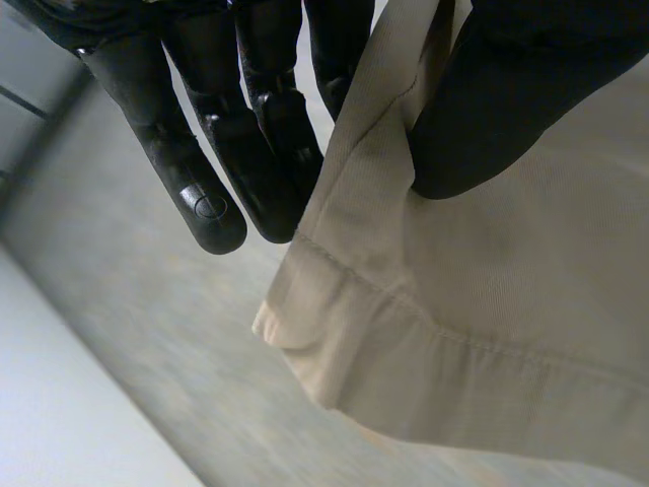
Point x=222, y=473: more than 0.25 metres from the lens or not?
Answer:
yep
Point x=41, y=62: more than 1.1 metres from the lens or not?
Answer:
yep
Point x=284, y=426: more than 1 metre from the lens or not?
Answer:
nope
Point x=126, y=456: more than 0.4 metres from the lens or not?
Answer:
yep
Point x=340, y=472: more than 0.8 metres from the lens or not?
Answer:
nope
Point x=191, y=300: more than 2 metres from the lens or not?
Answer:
nope
